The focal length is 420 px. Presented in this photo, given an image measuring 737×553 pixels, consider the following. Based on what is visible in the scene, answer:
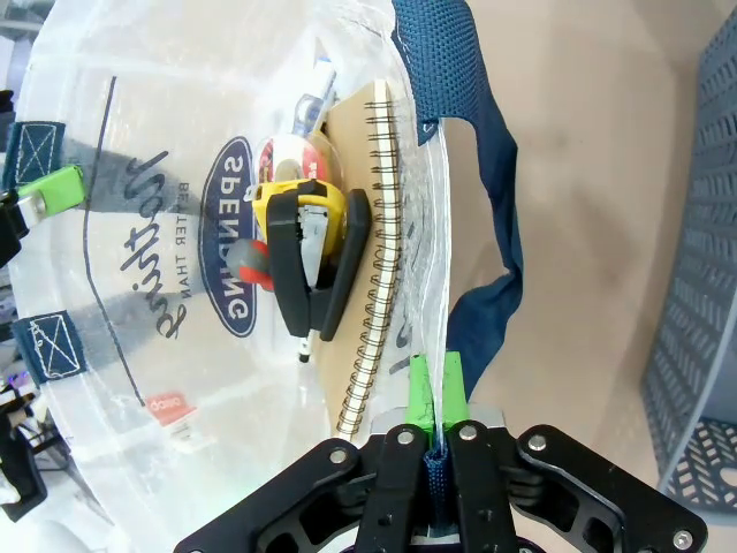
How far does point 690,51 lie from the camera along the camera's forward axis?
22.9cm

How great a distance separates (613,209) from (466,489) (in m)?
0.267

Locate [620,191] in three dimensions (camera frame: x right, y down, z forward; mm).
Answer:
(183, -69, 269)

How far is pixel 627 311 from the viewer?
0.911 ft

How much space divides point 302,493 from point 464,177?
26.4cm

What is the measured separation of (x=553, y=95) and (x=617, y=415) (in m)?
0.256

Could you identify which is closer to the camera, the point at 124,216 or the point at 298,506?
the point at 298,506

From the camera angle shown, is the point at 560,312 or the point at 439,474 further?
the point at 560,312

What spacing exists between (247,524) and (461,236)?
0.264 metres

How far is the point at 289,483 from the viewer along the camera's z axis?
91mm

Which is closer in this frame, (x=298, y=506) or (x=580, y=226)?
(x=298, y=506)

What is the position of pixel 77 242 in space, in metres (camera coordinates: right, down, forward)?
(-0.185, -0.026, 0.214)

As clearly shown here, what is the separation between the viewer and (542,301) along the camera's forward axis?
29.7 centimetres

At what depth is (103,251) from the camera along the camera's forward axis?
0.740 feet

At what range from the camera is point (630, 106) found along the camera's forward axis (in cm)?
25.7

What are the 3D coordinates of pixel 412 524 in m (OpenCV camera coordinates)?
(0.008, 0.050, 0.077)

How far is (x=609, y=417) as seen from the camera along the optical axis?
28.8 centimetres

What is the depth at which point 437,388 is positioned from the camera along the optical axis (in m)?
0.122

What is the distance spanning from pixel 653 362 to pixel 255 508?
11.26 inches

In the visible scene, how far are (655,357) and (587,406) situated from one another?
0.070m

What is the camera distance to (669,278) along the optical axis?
263 millimetres
